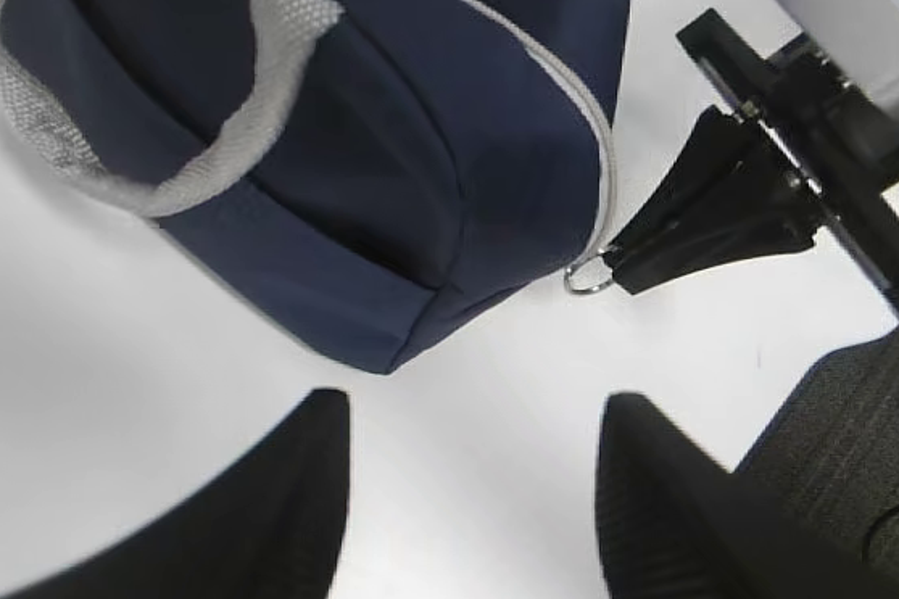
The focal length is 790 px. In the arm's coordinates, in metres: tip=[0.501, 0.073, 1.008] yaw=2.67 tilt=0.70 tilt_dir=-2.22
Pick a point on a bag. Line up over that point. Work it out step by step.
Bag: pixel (356, 113)
Spot straight below the gripper: (398, 520)
Gap right in the picture ≈ -0.023 m
Gap up in the picture ≈ 0.091 m
Picture right, in the arm's axes = (cos(yaw), sin(yaw)) = (cos(2.67), sin(2.67)) = (-0.891, 0.454)
Picture up, in the arm's axes = (-sin(yaw), cos(yaw)) = (-0.454, -0.891)
Move = gap right × picture right + gap up × picture up = -0.023 × (-0.891, 0.454) + 0.091 × (-0.454, -0.891) = (-0.021, -0.092) m
Goal = tip + move = (0.501, 0.073) + (-0.021, -0.092) = (0.480, -0.019) m
Distance to move = √((-0.021)² + (-0.092)²) = 0.094 m
Already lined up (within 0.02 m)? 0.094 ≥ 0.02, so no
